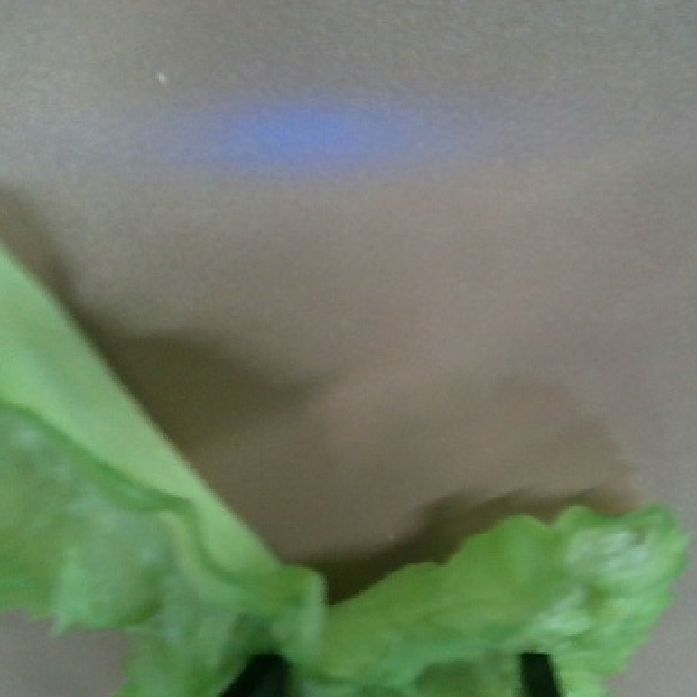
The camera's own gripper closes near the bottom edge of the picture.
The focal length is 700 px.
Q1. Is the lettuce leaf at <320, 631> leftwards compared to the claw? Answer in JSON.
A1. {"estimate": true}

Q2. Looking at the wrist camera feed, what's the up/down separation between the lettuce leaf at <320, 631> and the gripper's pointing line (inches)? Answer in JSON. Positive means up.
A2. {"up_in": 1.1}

